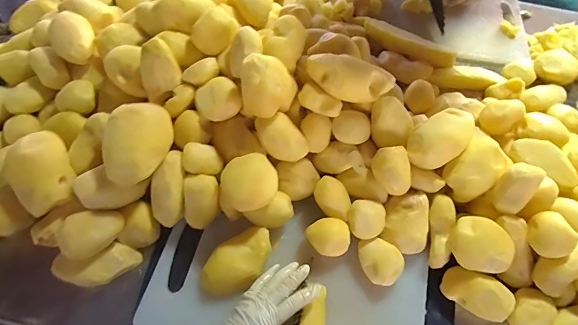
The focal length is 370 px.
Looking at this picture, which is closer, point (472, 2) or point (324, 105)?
point (324, 105)

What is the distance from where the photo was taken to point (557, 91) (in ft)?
2.322

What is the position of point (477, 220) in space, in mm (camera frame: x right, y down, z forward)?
(265, 82, 517)

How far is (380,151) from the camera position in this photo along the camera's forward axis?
1.822 feet

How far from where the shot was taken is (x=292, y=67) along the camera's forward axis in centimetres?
58.6

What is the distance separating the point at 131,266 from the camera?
1.732ft

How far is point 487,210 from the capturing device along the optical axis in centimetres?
55.4

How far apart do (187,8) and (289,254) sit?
0.412 metres

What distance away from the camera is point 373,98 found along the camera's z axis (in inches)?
22.00

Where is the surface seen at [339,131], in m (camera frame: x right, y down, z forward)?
(0.080, -0.049, 0.575)

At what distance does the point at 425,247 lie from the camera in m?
0.550

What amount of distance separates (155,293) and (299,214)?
0.239 m

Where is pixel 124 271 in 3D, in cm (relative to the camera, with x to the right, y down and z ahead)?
(-23.5, 15.6, 52.5)

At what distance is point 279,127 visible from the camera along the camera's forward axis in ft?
1.749

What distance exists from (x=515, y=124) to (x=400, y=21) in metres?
0.344

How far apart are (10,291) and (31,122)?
26.5 cm

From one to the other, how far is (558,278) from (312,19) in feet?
1.840

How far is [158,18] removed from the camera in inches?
23.17

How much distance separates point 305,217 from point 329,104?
0.179 meters

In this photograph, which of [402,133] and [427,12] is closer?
[402,133]

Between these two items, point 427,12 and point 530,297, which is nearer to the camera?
point 530,297
